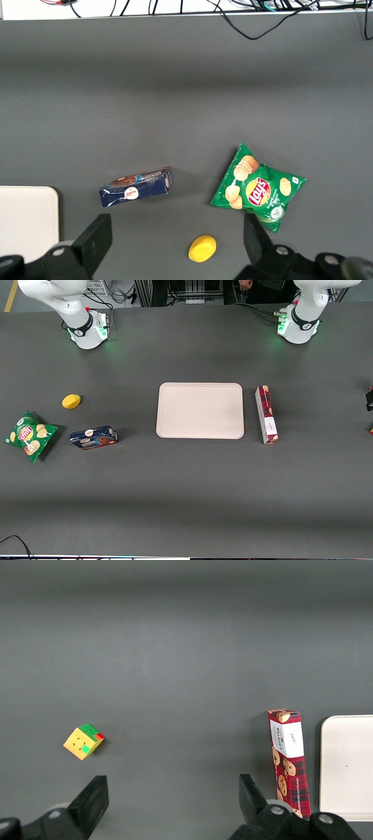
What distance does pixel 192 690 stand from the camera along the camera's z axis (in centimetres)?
55.4

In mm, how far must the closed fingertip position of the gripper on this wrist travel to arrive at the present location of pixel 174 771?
430

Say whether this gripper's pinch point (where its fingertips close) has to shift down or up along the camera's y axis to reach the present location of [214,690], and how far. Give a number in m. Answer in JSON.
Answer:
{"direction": "up", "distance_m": 0.083}

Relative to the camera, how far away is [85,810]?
0.118 meters

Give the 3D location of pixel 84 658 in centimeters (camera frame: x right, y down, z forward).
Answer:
(-25.7, -11.0, 55.9)

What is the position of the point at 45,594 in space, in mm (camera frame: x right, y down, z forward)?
(-349, -265, 549)

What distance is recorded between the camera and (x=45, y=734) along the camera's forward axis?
1.908ft

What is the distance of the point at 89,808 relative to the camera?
123mm

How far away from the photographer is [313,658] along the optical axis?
0.534 meters

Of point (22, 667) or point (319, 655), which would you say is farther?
point (22, 667)

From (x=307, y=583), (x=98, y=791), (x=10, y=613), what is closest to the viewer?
(x=98, y=791)

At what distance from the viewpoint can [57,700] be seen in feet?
1.875

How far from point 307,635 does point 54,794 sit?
29.78 inches

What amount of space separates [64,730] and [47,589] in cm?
35.1

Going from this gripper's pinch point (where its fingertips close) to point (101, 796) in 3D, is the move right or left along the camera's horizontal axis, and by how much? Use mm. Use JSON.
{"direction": "left", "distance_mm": 42}

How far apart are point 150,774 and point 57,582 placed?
1.721 ft

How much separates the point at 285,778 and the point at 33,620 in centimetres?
70.8

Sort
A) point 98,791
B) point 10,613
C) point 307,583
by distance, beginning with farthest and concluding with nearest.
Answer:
point 10,613 → point 307,583 → point 98,791

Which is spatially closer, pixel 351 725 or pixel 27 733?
pixel 351 725

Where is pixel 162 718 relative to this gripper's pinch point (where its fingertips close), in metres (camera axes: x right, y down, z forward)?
(-0.051, -0.016, 0.400)

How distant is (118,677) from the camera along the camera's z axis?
0.559 m

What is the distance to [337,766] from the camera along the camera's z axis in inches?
21.74

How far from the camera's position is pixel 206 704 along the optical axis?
556mm

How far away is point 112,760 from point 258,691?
40.6cm

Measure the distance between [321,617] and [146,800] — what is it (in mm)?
621

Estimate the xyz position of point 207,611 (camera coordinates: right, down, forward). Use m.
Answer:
(0.046, -0.218, 0.535)

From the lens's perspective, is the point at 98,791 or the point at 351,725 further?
the point at 351,725
